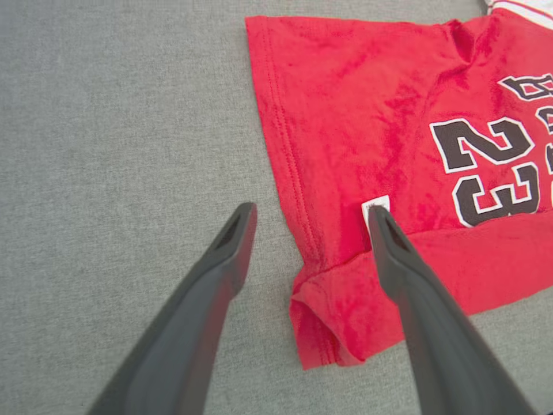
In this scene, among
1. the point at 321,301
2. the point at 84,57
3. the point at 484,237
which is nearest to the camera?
the point at 321,301

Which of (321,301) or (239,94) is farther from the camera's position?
(239,94)

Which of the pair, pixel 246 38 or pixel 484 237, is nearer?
pixel 484 237

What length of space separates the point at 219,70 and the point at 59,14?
13.2 cm

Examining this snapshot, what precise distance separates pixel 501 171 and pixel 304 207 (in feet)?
0.520

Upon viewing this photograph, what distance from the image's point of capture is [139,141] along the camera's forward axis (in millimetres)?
194

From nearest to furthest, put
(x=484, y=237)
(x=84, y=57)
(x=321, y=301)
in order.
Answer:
(x=321, y=301) < (x=484, y=237) < (x=84, y=57)

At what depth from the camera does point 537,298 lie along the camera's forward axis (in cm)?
19.5

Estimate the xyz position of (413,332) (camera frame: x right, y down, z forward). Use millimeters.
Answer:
(34, 31, 66)

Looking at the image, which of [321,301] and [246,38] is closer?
[321,301]

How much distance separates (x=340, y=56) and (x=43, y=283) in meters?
0.250

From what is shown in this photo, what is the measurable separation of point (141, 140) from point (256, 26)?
0.387ft

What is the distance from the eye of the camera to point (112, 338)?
17.3 centimetres

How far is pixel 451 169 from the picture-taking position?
19.7 cm

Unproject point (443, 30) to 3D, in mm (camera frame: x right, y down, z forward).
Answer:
(141, -150, 216)

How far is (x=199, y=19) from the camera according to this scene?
8.55 inches

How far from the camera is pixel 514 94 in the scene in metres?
0.204

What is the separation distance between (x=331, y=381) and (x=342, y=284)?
0.217ft

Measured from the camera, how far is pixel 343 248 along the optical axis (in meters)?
0.182

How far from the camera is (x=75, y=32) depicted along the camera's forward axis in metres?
0.210

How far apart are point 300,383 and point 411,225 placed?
127mm

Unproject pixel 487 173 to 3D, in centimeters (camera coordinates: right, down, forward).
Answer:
(16.3, -2.6, 19.9)

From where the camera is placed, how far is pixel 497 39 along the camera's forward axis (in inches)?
8.26
